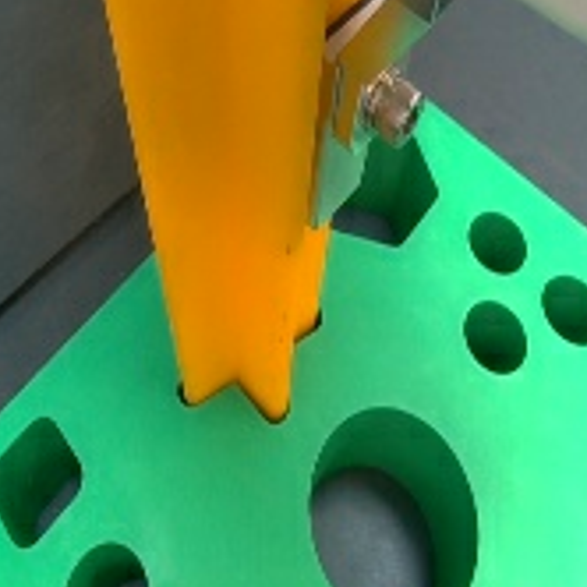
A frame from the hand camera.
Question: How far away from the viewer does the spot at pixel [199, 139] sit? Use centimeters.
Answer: 11.7 centimetres

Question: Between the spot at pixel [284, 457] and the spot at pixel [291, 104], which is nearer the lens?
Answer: the spot at pixel [291, 104]

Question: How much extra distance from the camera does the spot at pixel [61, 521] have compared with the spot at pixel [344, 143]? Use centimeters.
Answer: 4.9 centimetres

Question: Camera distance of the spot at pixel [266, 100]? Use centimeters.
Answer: 10.8 centimetres

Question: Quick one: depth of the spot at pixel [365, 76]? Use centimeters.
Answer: 11.1 centimetres

